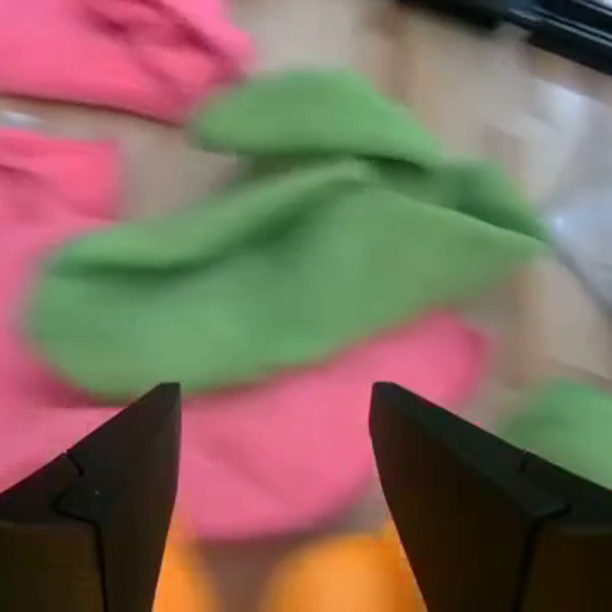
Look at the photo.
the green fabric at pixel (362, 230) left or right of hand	right
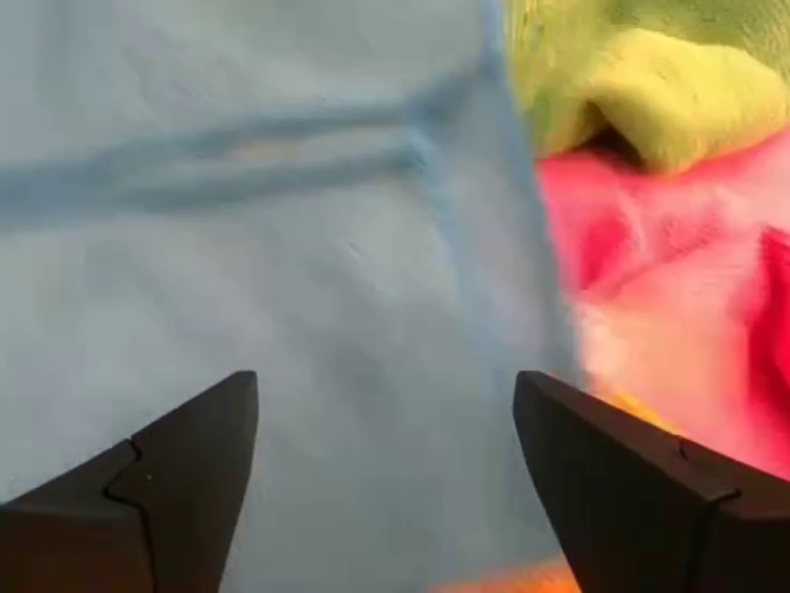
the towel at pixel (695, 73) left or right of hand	right
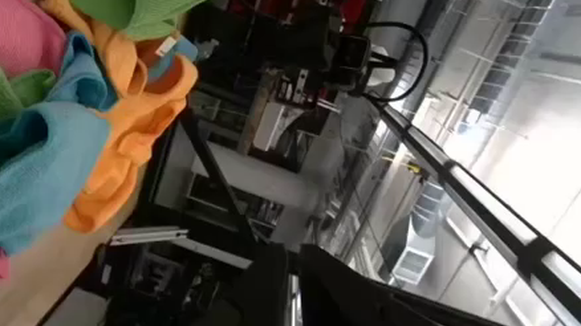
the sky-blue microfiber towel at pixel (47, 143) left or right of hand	left
